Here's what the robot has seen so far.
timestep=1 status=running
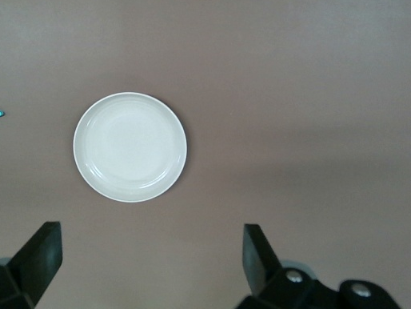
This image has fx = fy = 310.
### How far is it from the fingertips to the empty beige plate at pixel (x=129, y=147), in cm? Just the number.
40.2

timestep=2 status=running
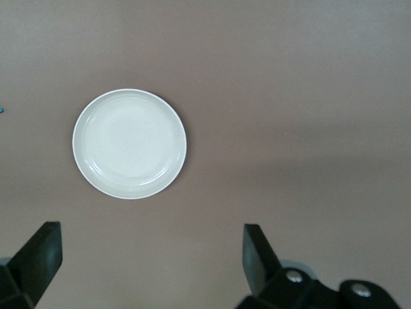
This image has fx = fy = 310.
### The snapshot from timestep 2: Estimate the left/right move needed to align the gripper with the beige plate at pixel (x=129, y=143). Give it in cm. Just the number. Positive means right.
-6.7

